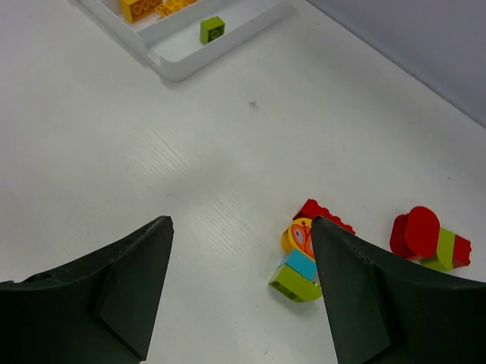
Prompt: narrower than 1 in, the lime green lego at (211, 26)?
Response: no

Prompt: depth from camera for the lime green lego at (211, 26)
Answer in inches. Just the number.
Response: 17.0

